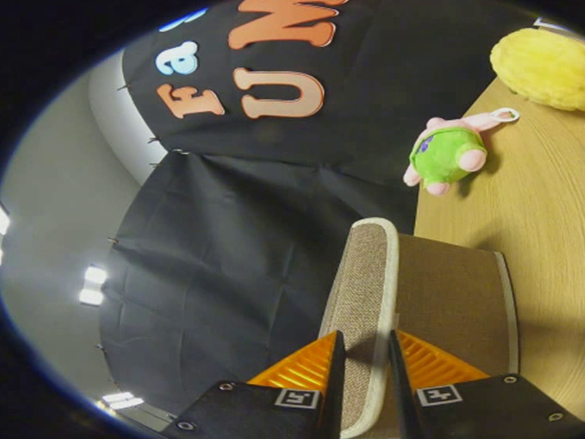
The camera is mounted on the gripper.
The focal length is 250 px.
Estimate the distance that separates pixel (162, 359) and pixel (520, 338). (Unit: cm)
Just about 110.2 cm.
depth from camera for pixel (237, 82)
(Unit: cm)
About 65.6 cm.
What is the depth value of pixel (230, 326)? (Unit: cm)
I'd estimate 83.5 cm.
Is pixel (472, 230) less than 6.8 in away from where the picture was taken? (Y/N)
N
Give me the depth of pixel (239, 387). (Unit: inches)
About 2.9 in from the camera.
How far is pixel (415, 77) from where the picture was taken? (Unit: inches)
I'd estimate 18.0 in.
